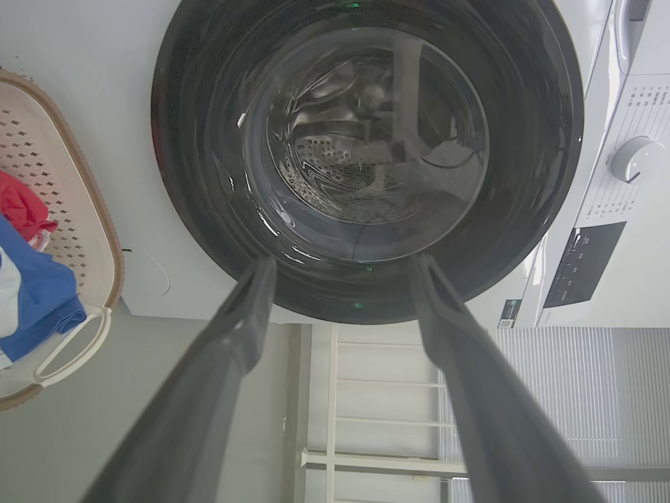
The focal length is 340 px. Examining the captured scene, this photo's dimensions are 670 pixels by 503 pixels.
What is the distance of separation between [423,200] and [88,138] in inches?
18.25

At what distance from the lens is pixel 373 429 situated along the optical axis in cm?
193.6

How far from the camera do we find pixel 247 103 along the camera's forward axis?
418 mm

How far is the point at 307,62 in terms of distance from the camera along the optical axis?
0.41 meters

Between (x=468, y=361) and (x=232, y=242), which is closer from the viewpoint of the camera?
(x=468, y=361)

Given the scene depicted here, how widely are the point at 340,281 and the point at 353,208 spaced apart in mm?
114

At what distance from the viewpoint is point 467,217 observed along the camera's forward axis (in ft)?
1.48

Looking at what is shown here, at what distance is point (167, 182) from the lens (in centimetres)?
44.3

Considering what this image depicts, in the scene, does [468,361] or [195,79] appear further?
[195,79]

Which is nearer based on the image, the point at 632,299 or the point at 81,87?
the point at 81,87

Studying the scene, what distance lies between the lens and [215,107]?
0.40 metres

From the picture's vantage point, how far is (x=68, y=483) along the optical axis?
1.893 ft

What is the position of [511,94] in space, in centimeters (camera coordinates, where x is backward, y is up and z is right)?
(-35.3, 17.1, 19.1)

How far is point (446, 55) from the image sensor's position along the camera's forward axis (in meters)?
0.37

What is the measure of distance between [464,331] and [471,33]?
0.37 meters

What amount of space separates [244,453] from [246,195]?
1181mm

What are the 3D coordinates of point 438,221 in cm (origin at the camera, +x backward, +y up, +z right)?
(-47.9, 4.2, 14.7)

